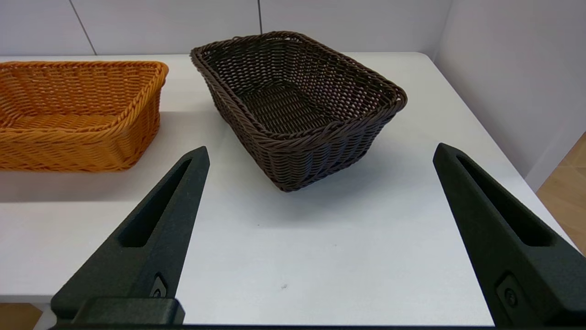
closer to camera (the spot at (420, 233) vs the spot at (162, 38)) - the spot at (420, 233)
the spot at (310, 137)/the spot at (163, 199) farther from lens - the spot at (310, 137)
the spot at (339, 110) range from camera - 45.0 centimeters
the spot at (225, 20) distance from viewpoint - 65.7 centimeters
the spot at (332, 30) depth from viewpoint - 66.7 centimeters
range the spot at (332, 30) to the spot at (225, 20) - 24.1 centimeters
